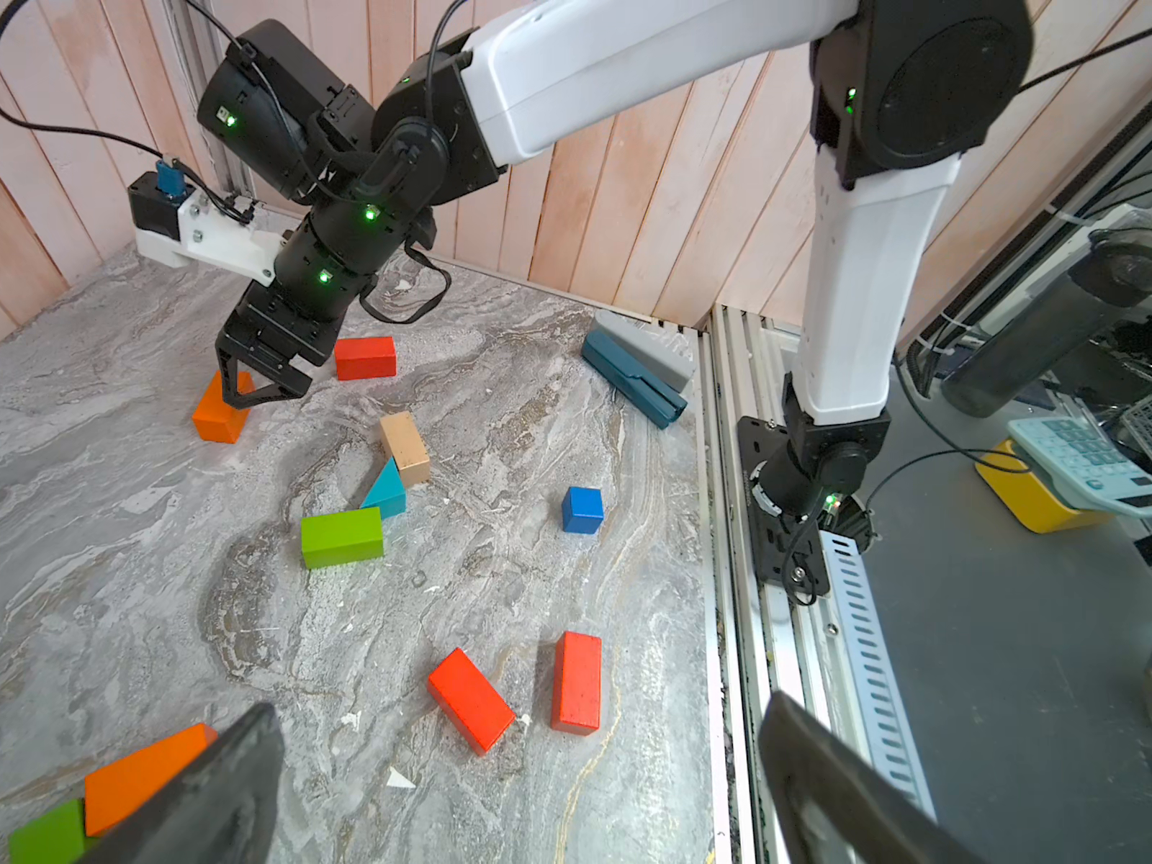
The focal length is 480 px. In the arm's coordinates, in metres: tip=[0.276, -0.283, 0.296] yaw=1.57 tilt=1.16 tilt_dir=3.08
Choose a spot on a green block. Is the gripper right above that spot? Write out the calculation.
Green block: pixel (48, 829)
Going straight down, the gripper lands at: (459, 820)
Error right in the image ≈ -0.218 m
Error up in the image ≈ -0.008 m
Image right, in the arm's axes = (cos(yaw), sin(yaw)) = (cos(1.57), sin(1.57)) = (0.001, 1.000)
Image up, in the arm's axes = (-sin(yaw), cos(yaw)) = (-1.000, 0.001)
Move = error right · image right + error up · image up = -0.218 · (0.001, 1.000) + (-0.008) · (-1.000, 0.001) = (0.008, -0.218) m
New position = tip + move = (0.276, -0.283) + (0.008, -0.218) = (0.284, -0.501) m
Distance to move = √(0.008² + (-0.218)²) = 0.218 m
Lined up (within 0.02 m)? 0.218 ≥ 0.02, so no
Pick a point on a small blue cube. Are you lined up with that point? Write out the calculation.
Small blue cube: pixel (581, 509)
Going straight down, the gripper lands at: (459, 820)
Error right in the image ≈ 0.091 m
Error up in the image ≈ 0.208 m
Image right, in the arm's axes = (cos(yaw), sin(yaw)) = (cos(1.57), sin(1.57)) = (0.001, 1.000)
Image up, in the arm's axes = (-sin(yaw), cos(yaw)) = (-1.000, 0.001)
Move = error right · image right + error up · image up = 0.091 · (0.001, 1.000) + 0.208 · (-1.000, 0.001) = (-0.208, 0.091) m
New position = tip + move = (0.276, -0.283) + (-0.208, 0.091) = (0.068, -0.192) m
Distance to move = √((-0.208)² + 0.091²) = 0.227 m
Lined up (within 0.02 m)? 0.227 ≥ 0.02, so no
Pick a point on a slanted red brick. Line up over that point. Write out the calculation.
Slanted red brick: pixel (469, 700)
Going straight down, the gripper lands at: (459, 820)
Error right in the image ≈ 0.001 m
Error up in the image ≈ 0.060 m
Image right, in the arm's axes = (cos(yaw), sin(yaw)) = (cos(1.57), sin(1.57)) = (0.001, 1.000)
Image up, in the arm's axes = (-sin(yaw), cos(yaw)) = (-1.000, 0.001)
Move = error right · image right + error up · image up = 0.001 · (0.001, 1.000) + 0.060 · (-1.000, 0.001) = (-0.060, 0.001) m
New position = tip + move = (0.276, -0.283) + (-0.060, 0.001) = (0.216, -0.282) m
Distance to move = √((-0.060)² + 0.001²) = 0.060 m
Lined up to begin with (within 0.02 m)? 0.060 ≥ 0.02, so no
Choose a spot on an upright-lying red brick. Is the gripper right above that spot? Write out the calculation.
Upright-lying red brick: pixel (577, 682)
Going straight down, the gripper lands at: (459, 820)
Error right in the image ≈ 0.077 m
Error up in the image ≈ 0.073 m
Image right, in the arm's axes = (cos(yaw), sin(yaw)) = (cos(1.57), sin(1.57)) = (0.001, 1.000)
Image up, in the arm's axes = (-sin(yaw), cos(yaw)) = (-1.000, 0.001)
Move = error right · image right + error up · image up = 0.077 · (0.001, 1.000) + 0.073 · (-1.000, 0.001) = (-0.073, 0.077) m
New position = tip + move = (0.276, -0.283) + (-0.073, 0.077) = (0.203, -0.206) m
Distance to move = √((-0.073)² + 0.077²) = 0.106 m
Lined up (within 0.02 m)? 0.106 ≥ 0.02, so no
